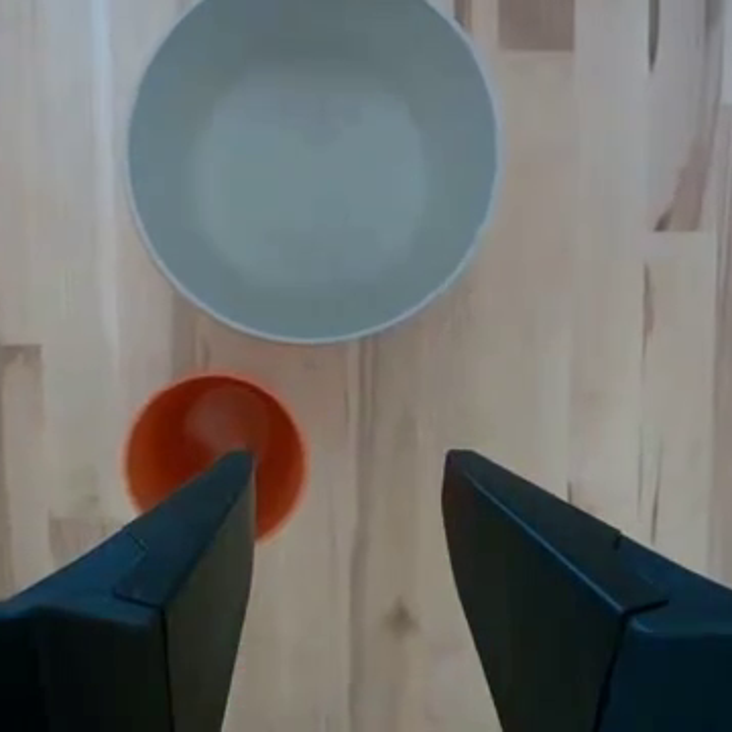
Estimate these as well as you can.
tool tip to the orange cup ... 24.7 centimeters
